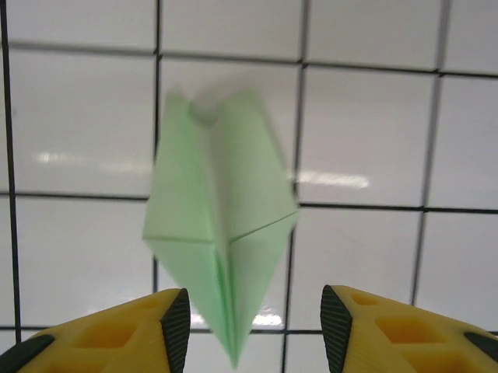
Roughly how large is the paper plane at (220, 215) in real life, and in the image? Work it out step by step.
Actual size ≈ 17.1 cm
Opposite edges: (203, 318), (243, 90)
Size in pixels = √((243 - 203)² + (318 - 90)²) = 231 px
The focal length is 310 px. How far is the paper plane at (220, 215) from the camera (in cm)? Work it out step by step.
Depth = focal length · actual size / size in pixels = 310 · 17.1 / 231 = 22.9 cm
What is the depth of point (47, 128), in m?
0.21
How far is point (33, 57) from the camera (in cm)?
20.4
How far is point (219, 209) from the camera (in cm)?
22.3
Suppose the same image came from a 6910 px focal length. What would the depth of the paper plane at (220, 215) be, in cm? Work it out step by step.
Depth = focal length · actual size / size in pixels = 6910 · 17.1 / 231 = 511.5 cm
